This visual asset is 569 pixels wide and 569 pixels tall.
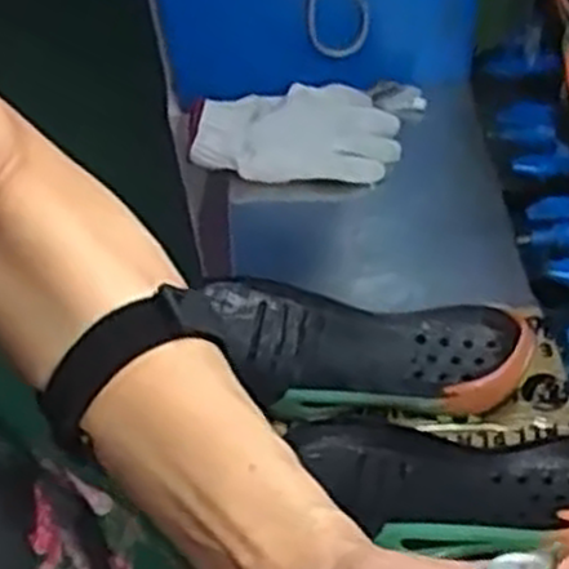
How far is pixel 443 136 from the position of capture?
2.997ft

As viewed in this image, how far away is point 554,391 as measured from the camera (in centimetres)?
71.5

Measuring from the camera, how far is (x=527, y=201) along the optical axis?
899mm

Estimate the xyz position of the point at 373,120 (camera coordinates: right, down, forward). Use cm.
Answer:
(8.0, -14.6, 88.9)

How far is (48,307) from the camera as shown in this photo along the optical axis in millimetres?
379

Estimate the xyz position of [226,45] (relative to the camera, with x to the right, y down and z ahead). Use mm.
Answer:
(-53, -220, 931)

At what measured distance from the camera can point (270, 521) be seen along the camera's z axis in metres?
0.33

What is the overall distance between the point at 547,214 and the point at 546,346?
180 millimetres

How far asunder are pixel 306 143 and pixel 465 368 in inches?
10.59

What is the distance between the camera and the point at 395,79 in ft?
3.06

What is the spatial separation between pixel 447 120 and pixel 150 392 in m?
0.62

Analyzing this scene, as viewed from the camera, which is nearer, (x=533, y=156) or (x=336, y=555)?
(x=336, y=555)

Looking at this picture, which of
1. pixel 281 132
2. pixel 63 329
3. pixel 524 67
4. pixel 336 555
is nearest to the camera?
pixel 336 555

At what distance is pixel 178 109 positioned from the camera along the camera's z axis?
3.171 feet

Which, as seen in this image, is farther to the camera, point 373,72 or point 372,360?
point 373,72

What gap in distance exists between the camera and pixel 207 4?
91.2 cm

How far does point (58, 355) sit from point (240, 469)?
0.288ft

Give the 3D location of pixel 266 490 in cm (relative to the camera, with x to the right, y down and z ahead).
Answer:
(-0.6, 7.1, 33.6)

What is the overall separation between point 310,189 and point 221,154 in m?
0.08

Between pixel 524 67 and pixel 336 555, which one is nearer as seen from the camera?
pixel 336 555

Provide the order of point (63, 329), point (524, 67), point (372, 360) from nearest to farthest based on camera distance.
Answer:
point (63, 329), point (372, 360), point (524, 67)

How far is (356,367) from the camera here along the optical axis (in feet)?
2.43

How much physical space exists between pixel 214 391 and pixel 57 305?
0.07 meters
